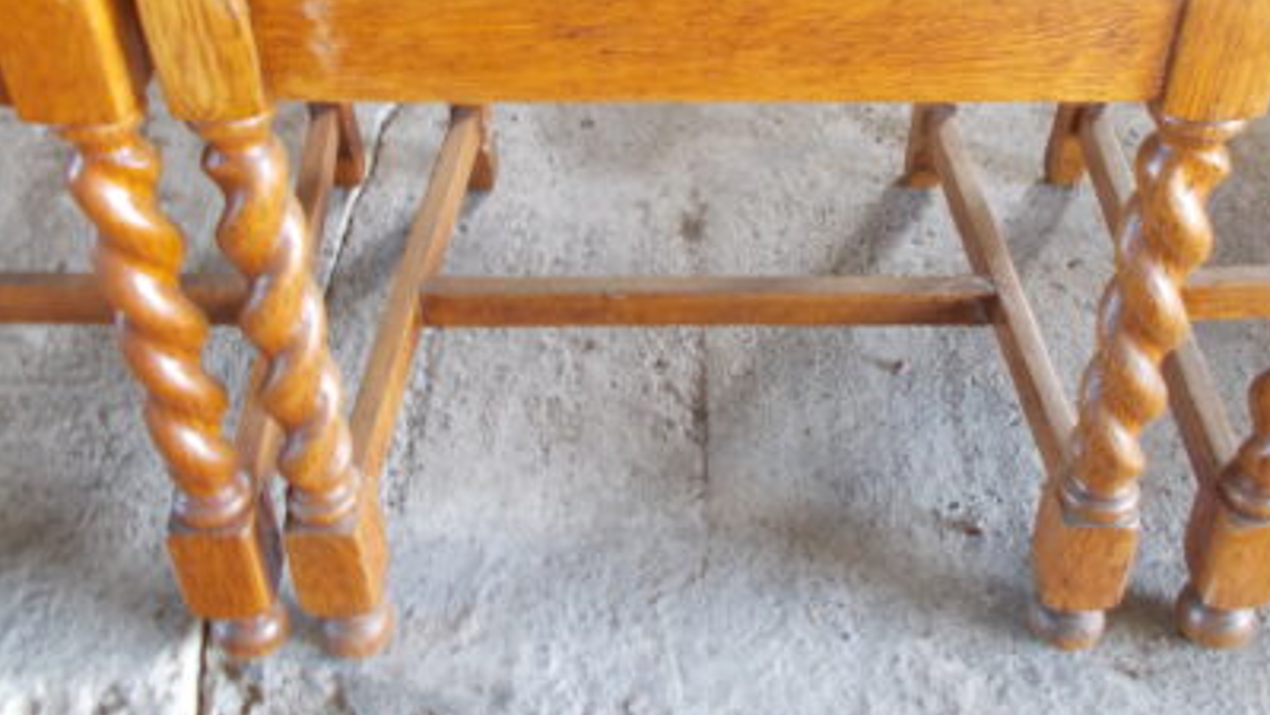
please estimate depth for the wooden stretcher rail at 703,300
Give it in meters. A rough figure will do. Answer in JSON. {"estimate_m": 1.3}
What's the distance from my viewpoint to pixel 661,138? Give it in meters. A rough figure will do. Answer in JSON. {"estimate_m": 1.7}
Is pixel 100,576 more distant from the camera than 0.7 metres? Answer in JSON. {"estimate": true}
